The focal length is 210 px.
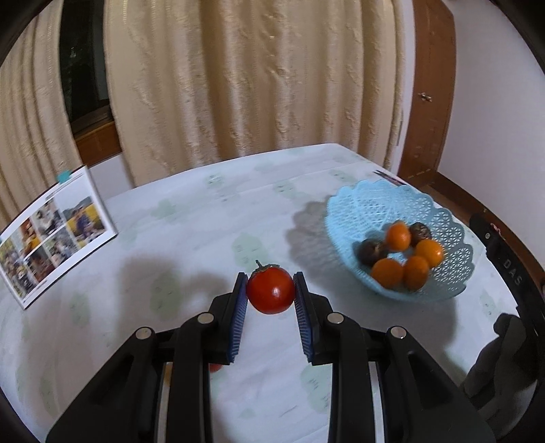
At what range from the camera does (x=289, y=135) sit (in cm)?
66.4

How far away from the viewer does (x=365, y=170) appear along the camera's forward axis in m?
0.447

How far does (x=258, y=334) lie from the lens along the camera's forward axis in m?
0.189

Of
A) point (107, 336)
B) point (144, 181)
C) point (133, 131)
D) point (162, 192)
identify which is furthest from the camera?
point (144, 181)

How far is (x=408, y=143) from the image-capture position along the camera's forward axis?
4.098 feet

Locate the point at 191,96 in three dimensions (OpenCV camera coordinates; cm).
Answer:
(-20.4, -33.2, 44.3)

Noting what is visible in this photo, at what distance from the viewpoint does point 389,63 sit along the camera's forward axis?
1.979ft

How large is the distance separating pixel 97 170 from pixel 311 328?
783 mm

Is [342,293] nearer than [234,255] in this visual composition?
Yes

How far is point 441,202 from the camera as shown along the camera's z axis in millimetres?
1648

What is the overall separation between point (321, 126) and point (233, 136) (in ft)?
1.256

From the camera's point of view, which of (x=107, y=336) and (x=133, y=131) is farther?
(x=133, y=131)

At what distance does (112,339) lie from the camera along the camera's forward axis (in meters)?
0.168

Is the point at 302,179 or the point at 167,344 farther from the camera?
the point at 302,179

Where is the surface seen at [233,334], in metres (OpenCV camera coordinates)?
(-0.014, 0.041, 0.071)

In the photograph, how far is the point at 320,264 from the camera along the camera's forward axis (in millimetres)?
252

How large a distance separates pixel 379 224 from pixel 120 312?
0.390 meters

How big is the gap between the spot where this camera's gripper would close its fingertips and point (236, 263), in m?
0.138

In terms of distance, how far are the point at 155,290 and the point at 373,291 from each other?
26.6 centimetres

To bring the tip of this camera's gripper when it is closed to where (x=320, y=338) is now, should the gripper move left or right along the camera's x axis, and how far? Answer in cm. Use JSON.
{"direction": "right", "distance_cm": 1.8}

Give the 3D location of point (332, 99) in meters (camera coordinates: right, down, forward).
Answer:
(0.239, -0.478, 0.672)

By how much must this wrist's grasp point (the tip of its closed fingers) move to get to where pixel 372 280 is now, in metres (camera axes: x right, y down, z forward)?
(0.094, 0.017, 0.042)

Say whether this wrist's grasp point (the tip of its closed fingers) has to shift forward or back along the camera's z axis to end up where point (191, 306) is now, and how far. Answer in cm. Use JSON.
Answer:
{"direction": "forward", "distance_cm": 8.2}

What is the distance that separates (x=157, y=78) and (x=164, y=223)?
16.91 inches

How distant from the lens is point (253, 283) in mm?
105

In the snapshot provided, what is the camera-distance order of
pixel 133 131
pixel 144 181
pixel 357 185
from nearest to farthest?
pixel 357 185, pixel 133 131, pixel 144 181

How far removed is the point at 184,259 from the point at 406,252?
1.018 feet
